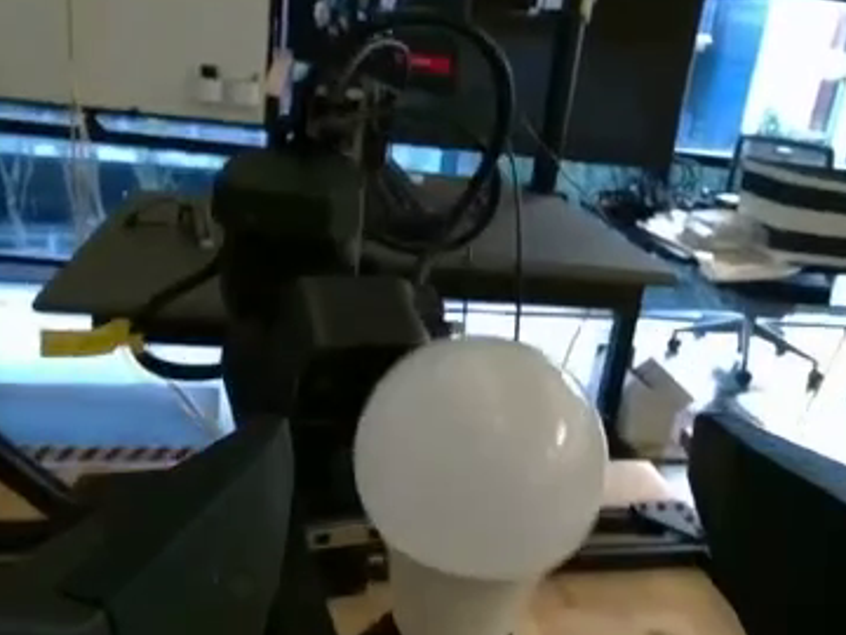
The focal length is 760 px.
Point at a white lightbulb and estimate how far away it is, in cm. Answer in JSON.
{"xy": [482, 457], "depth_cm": 16.3}
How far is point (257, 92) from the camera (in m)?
2.56
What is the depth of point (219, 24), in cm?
248.3
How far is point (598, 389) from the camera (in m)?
2.66
